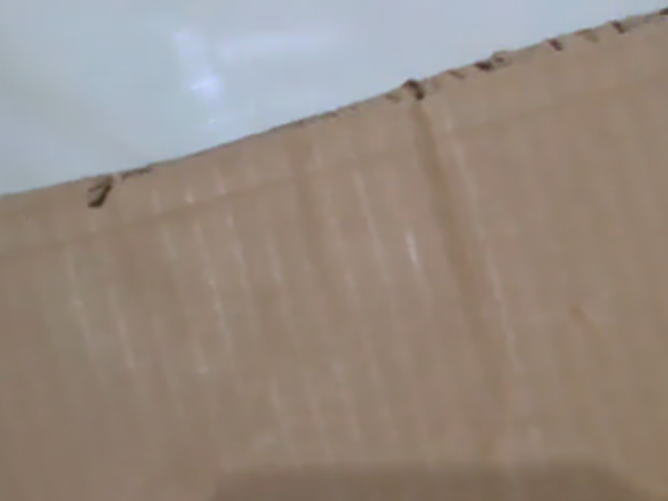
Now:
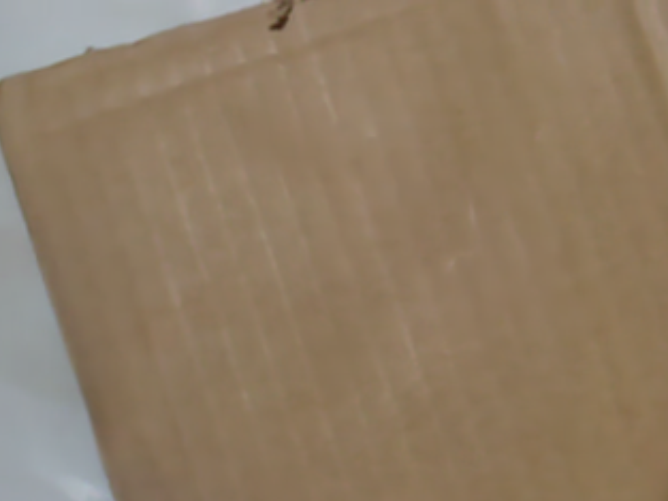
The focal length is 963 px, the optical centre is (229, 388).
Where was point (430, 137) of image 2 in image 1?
[245, 318]
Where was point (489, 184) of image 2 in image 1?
[300, 369]
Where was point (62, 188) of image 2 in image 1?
out of view
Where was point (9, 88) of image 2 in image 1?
out of view
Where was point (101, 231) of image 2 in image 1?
out of view
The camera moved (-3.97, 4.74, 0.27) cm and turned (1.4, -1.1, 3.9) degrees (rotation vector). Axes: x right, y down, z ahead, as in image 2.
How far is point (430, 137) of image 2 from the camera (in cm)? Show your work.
Match in image 1: (245, 318)
Lens distortion: small
Corrected for the turn = (245, 318) rotated by (-1.4, 1.1, -3.9) degrees = (259, 340)
Disparity in y = 340 - 137 = 203 px
Pixels from centre = 340 - 388 = -48 px
Depth = (focal length × move down - pixels from centre × move ahead) / disparity = (963 × 4.74 - (-48) × 0.27) / 203 = (4564.62 - (-12.96)) / 203 = 4577.58 / 203 = 22.5 cm
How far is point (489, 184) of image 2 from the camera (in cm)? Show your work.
Match in image 1: (300, 369)
Lens distortion: small
Corrected for the turn = (300, 369) rotated by (-1.4, 1.1, -3.9) degrees = (318, 387)
Disparity in y = 387 - 184 = 203 px
Pixels from centre = 387 - 388 = -1 px
Depth = (focal length × move down - pixels from centre × move ahead) / disparity = (963 × 4.74 - (-1) × 0.27) / 203 = (4564.62 - (-0.27)) / 203 = 4564.89 / 203 = 22.5 cm
